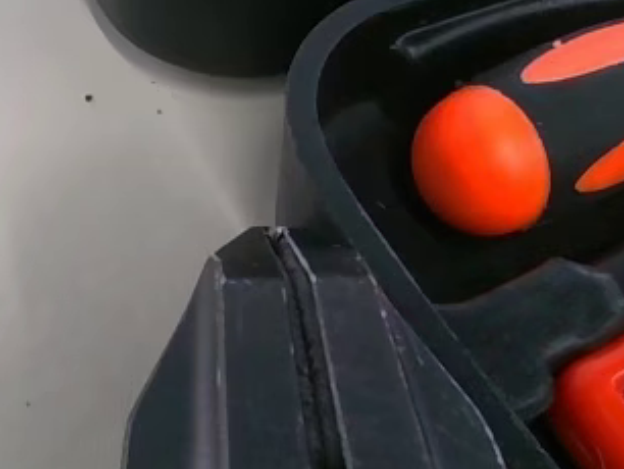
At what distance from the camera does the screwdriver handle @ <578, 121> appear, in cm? Approx. 11.7 centimeters
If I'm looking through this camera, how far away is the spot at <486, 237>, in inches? Approx. 5.1 inches
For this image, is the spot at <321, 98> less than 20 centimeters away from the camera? Yep
